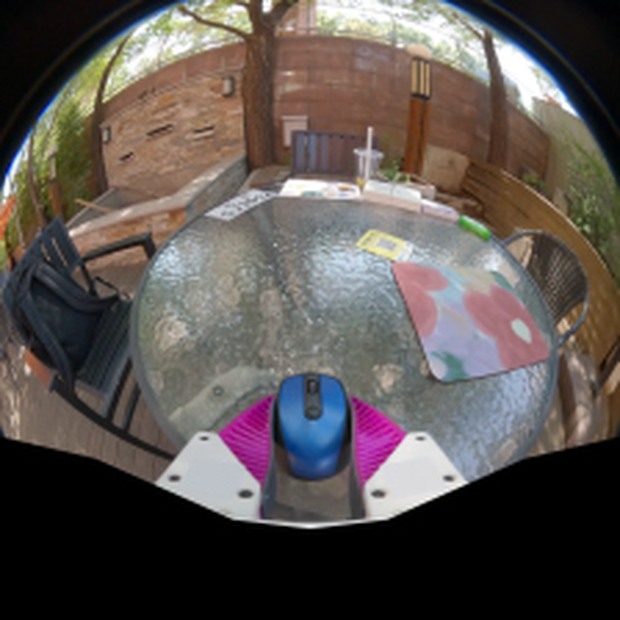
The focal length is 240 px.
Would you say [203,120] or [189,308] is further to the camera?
[203,120]

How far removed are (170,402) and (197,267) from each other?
0.222 metres

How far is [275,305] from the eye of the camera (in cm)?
28.9

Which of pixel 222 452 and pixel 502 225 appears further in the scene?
pixel 502 225

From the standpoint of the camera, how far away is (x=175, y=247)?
392 millimetres

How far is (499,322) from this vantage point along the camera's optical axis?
271 millimetres

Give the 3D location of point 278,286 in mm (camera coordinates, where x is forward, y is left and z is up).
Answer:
(314, 42, 30)

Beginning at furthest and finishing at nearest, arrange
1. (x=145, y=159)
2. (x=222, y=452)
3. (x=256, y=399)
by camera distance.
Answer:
(x=145, y=159), (x=256, y=399), (x=222, y=452)

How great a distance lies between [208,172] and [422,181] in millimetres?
2005

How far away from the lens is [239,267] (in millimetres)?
344

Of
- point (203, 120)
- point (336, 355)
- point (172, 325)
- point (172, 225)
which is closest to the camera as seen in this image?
point (336, 355)

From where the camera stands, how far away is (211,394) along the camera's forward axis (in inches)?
8.12

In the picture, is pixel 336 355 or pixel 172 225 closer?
pixel 336 355

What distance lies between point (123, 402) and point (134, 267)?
1.307 m

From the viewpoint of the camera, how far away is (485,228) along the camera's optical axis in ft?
1.548

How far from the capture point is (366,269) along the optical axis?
0.343 metres

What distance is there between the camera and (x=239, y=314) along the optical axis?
0.916ft

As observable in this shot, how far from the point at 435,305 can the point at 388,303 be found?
0.220 feet

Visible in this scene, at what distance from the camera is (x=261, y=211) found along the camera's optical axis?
48.9cm

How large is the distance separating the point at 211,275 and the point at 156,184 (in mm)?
3745

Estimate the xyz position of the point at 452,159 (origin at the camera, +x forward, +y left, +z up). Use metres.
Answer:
(2.581, -2.108, 2.227)

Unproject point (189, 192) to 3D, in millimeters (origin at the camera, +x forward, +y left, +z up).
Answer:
(1529, 926, 896)

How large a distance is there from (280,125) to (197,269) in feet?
10.728
